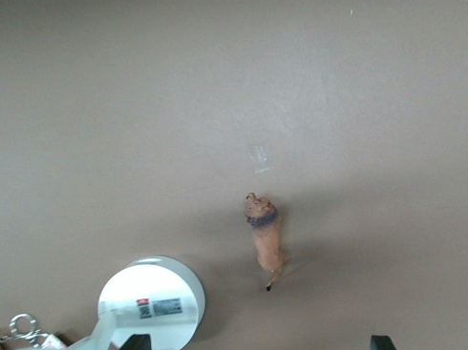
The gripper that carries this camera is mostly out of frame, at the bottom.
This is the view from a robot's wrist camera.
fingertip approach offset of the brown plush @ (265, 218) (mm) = 220
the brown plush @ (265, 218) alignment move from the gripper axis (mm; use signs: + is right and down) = (-11, -28)
